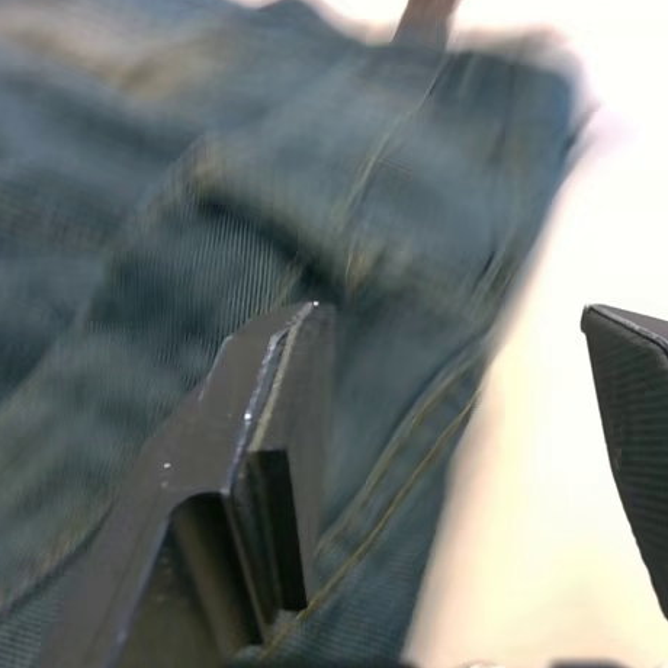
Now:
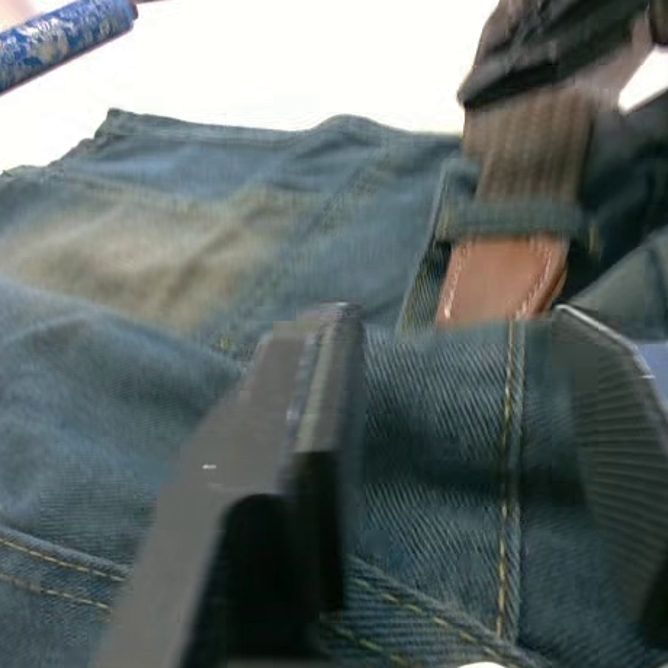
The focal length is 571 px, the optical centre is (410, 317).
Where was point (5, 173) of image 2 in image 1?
out of view
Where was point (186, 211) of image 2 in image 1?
[144, 22]
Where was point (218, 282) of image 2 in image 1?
[166, 79]
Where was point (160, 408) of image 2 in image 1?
[106, 145]
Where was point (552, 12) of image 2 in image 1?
out of view
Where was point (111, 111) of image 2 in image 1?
out of view
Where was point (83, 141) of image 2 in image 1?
out of view
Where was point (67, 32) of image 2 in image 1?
out of view
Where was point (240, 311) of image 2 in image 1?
[181, 103]
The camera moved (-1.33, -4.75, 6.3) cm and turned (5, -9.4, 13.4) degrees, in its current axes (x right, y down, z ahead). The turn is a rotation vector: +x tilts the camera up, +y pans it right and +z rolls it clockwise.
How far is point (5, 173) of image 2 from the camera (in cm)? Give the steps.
Same point in image 1: out of view, so can't triangulate
Depth by eye ≈ 33.1 cm
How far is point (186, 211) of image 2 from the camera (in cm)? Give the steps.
Same point in image 1: (144, 22)
Lens distortion: small
Without the rotation = (144, 22) rotated by (-5, 9.4, -13.4) degrees = (209, 150)
Shift in y = 150 − 211 = -61 px
Pixels from centre = 150 − 317 = -167 px
Depth = (focal length × move down − pixels from centre × move ahead) / shift = (571 × (-4.75) − (-167) × 6.3) / (-61) = (-2712.25 − (-1052.1)) / (-61) = -1660.15 / (-61) = 27.2 cm
